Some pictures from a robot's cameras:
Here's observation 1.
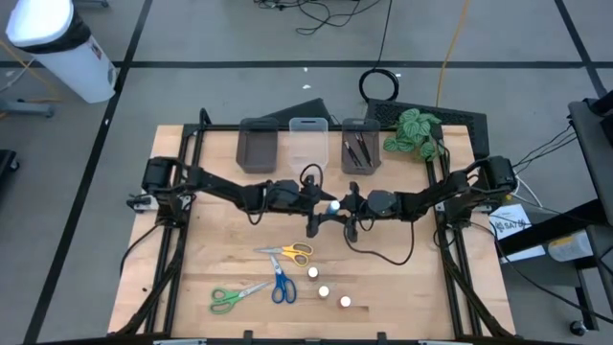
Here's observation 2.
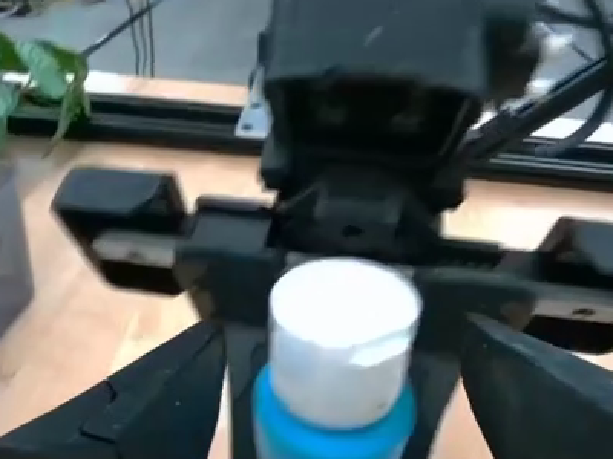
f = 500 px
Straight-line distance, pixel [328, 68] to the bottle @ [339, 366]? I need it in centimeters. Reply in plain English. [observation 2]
approx 5.9 centimetres
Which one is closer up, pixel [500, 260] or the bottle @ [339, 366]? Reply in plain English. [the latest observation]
The bottle @ [339, 366] is nearer the lens.
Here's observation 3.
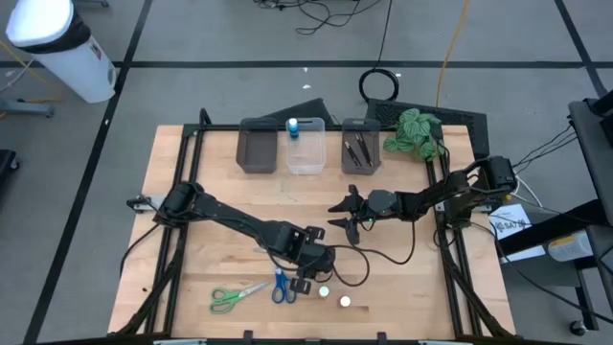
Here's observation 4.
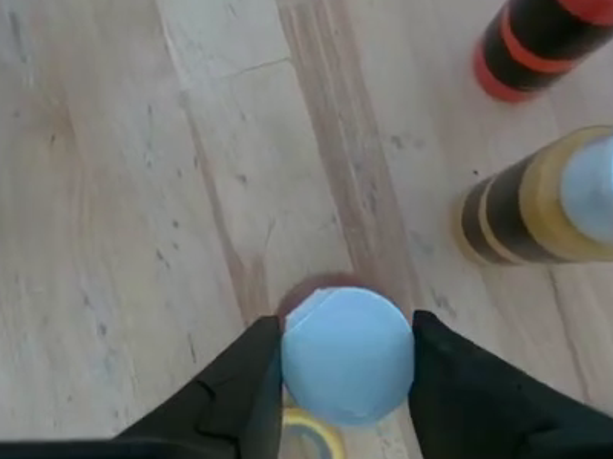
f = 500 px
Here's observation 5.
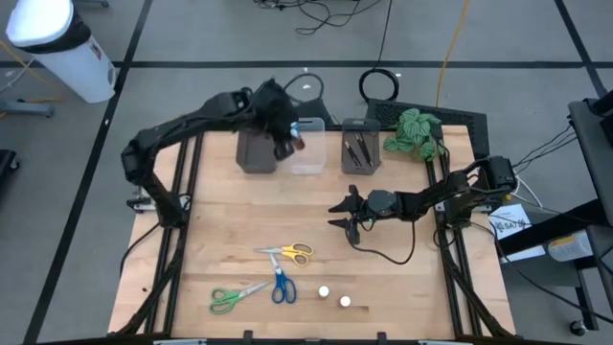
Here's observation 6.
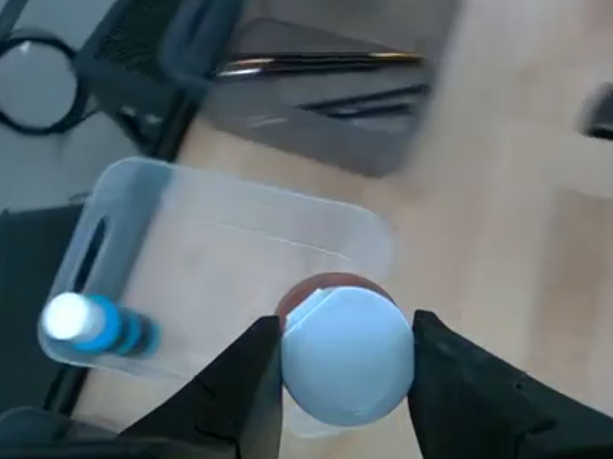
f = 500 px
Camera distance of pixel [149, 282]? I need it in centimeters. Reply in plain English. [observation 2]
I'd estimate 17.8 centimetres.
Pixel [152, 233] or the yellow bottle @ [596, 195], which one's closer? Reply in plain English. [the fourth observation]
The yellow bottle @ [596, 195] sits closer.
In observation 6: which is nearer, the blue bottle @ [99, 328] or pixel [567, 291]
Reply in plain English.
the blue bottle @ [99, 328]
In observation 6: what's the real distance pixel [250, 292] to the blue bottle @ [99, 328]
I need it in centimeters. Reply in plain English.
That's roughly 12.3 centimetres.
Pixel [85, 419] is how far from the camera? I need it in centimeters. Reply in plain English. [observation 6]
Roughly 35.4 centimetres.
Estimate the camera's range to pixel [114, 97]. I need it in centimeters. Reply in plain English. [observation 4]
20.1 centimetres or so.
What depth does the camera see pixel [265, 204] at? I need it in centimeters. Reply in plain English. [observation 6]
Its depth is about 39.8 centimetres.
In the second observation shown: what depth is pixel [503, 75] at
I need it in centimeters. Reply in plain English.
About 11.3 centimetres from the camera.
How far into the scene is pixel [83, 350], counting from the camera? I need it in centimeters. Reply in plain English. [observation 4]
It's 19.1 centimetres away.
